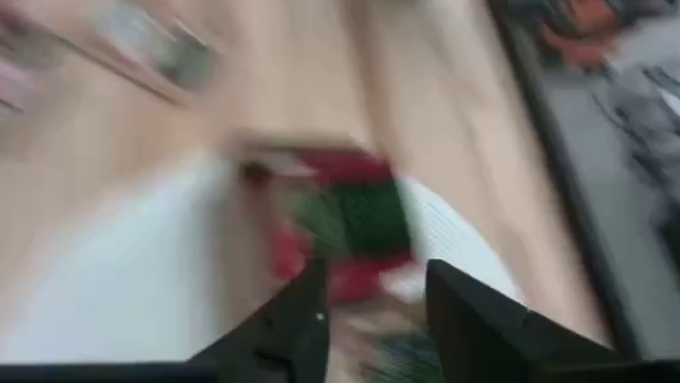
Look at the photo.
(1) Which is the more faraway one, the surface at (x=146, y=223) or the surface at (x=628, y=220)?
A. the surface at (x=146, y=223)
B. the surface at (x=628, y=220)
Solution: B
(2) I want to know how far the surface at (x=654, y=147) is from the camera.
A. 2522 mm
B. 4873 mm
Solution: A
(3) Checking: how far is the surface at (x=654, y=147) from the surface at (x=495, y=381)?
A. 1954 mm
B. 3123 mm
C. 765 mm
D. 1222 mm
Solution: B
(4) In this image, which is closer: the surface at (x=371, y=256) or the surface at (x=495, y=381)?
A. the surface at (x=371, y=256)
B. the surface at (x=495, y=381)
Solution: B
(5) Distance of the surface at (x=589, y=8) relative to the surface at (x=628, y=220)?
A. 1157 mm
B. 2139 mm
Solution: A
